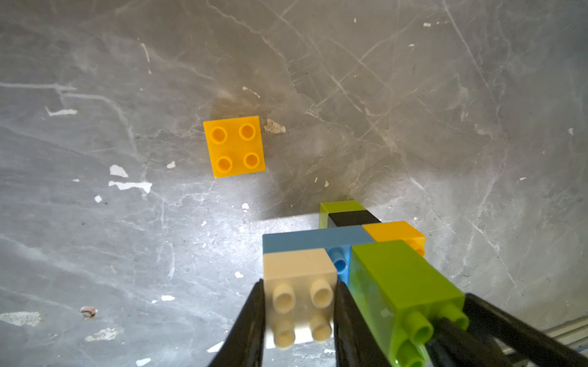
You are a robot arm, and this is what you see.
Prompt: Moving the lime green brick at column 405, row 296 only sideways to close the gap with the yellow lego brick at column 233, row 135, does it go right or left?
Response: left

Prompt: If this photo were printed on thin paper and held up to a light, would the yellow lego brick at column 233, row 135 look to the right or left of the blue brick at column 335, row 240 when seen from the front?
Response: left

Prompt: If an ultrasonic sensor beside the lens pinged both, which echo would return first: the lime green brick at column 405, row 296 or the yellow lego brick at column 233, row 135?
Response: the lime green brick

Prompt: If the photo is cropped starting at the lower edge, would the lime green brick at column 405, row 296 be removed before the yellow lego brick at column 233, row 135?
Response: yes

